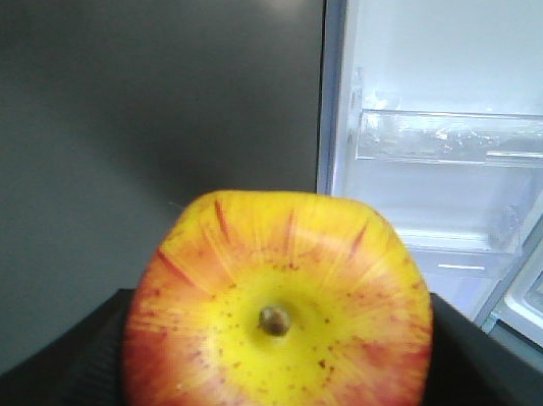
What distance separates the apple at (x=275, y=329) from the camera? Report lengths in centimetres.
10.0

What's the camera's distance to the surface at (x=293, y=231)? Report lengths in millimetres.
106

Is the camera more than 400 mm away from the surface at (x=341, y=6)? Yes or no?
yes

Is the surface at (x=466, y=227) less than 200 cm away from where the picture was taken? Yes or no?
yes

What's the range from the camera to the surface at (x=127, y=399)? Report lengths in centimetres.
9.9

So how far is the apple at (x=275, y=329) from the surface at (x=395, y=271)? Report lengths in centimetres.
2.7

